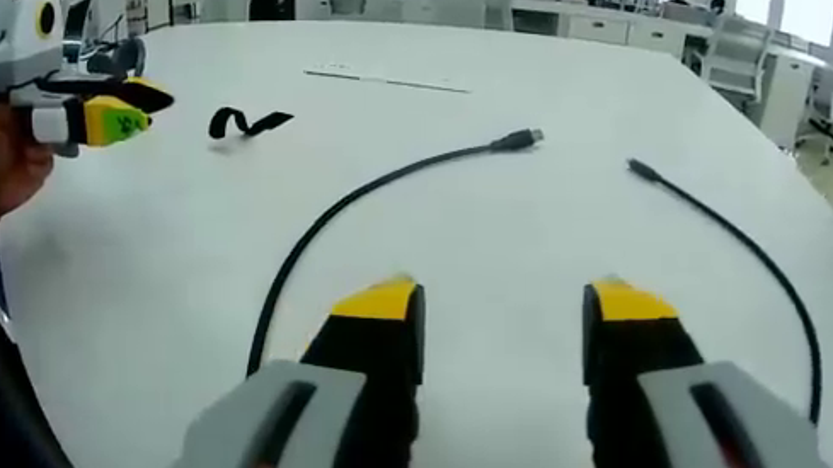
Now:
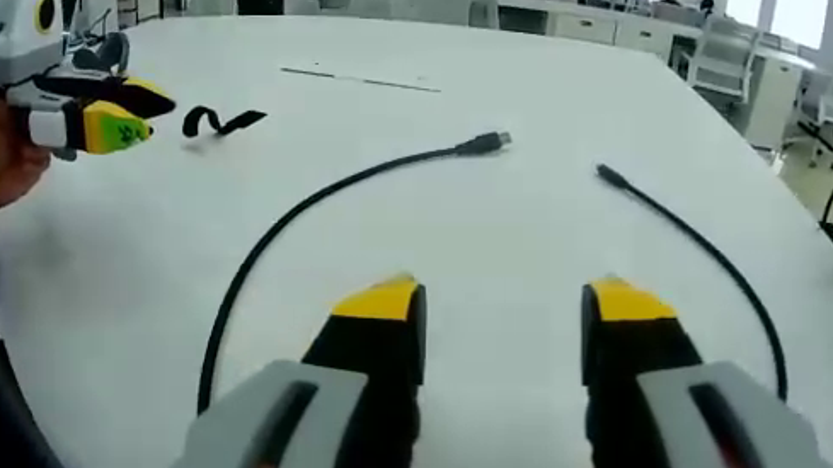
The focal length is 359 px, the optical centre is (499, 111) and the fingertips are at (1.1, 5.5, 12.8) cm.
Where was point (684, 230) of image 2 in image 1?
[716, 221]
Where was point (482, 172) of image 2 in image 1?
[515, 168]
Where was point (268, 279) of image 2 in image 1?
[311, 276]
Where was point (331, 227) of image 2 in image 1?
[370, 222]
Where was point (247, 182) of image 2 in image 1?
[279, 181]
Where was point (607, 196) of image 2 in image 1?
[637, 190]
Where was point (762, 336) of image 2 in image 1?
[793, 314]
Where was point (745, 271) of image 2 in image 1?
[773, 256]
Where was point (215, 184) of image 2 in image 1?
[243, 184]
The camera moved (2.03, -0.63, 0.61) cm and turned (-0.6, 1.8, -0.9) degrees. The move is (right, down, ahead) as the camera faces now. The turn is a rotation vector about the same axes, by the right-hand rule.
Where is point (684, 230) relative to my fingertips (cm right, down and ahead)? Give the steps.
In image 1: (716, 221)
Lens distortion: too large to triangulate
Estimated depth ≈ 24.2 cm
Right of the camera ≈ 14.4 cm
Down from the camera ≈ 9.4 cm
Offset = (right, down, depth) − fingertips = (14.4, 9.4, 24.2) − (1.1, 5.5, 12.8) = (13.3, 3.9, 11.4) cm
Between the fingers? no
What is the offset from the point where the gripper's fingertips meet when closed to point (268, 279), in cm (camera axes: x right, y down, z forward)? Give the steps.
In image 1: (311, 276)
Lens distortion: too large to triangulate
Estimated depth ≈ 15.9 cm
Right of the camera ≈ -13.4 cm
Down from the camera ≈ 9.8 cm
Offset = (right, down, depth) − fingertips = (-13.4, 9.8, 15.9) − (1.1, 5.5, 12.8) = (-14.5, 4.3, 3.1) cm
Between the fingers? no
